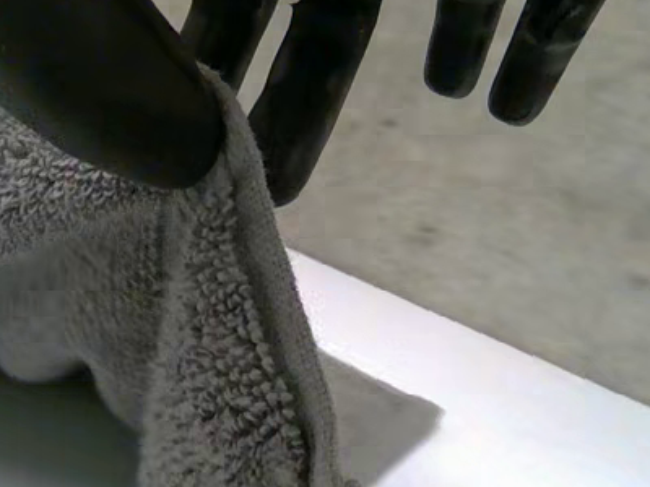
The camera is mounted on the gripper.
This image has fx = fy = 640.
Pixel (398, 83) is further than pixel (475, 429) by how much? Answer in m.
about 0.146 m

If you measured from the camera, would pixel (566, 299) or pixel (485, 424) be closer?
pixel (485, 424)

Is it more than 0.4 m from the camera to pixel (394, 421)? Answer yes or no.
yes

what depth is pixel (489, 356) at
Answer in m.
about 0.629 m

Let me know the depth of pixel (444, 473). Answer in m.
about 0.467 m

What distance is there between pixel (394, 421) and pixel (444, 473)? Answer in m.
about 0.055 m

